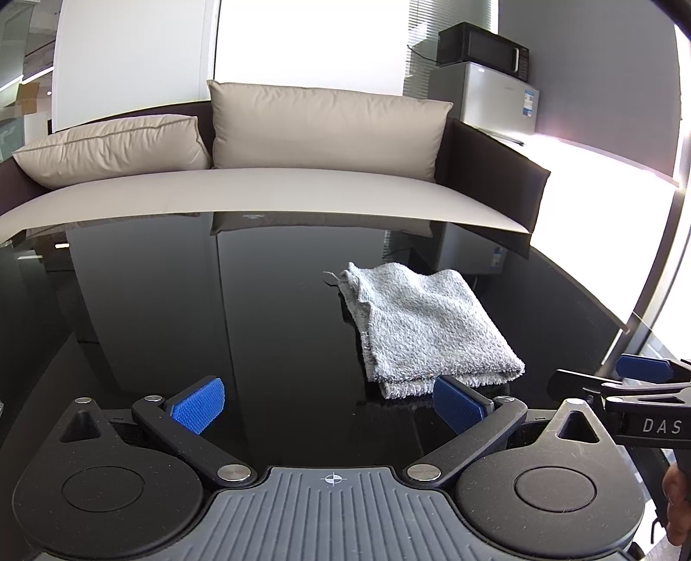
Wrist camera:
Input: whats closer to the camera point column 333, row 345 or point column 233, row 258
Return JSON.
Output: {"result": "point column 333, row 345"}
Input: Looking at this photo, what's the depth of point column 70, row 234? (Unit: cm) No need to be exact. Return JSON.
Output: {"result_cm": 45}
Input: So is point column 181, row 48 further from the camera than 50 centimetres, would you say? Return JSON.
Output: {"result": true}
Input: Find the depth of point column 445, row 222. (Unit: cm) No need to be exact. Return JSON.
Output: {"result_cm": 57}
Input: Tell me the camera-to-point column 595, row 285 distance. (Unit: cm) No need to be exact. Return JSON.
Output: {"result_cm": 42}
